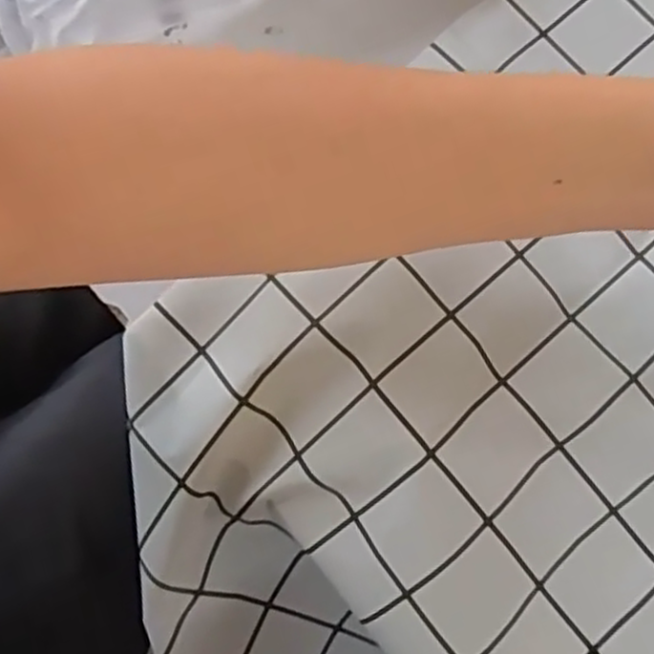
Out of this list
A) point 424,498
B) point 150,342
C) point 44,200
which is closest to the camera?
point 44,200

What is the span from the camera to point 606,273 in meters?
0.34

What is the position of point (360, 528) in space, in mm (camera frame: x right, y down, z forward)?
(16, 88, 328)

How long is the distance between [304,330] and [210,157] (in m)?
0.12

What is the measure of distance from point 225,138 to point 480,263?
0.15 m

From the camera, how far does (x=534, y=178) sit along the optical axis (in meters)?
0.23

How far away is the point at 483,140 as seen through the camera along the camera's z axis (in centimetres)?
22.1

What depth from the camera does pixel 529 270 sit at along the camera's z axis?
338mm

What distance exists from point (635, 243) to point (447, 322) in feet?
0.35

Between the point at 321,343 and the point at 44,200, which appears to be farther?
the point at 321,343

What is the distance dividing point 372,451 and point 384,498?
22 millimetres

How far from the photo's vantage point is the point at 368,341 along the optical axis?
0.32m

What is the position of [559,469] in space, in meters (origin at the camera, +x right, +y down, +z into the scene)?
(0.105, 0.064, 0.325)

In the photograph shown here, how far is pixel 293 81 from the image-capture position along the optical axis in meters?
0.22

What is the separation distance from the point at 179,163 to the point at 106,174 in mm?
22

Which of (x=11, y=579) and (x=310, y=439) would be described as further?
(x=11, y=579)

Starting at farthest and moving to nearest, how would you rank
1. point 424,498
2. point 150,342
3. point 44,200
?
1. point 150,342
2. point 424,498
3. point 44,200

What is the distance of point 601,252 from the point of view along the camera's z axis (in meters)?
0.34

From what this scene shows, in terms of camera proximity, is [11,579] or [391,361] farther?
[11,579]

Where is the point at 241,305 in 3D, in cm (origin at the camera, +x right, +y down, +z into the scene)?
(-4.0, -1.1, 35.1)

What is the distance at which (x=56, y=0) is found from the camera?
0.940ft

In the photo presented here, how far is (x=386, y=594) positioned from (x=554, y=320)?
14.4 centimetres

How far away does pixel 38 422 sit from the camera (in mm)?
411
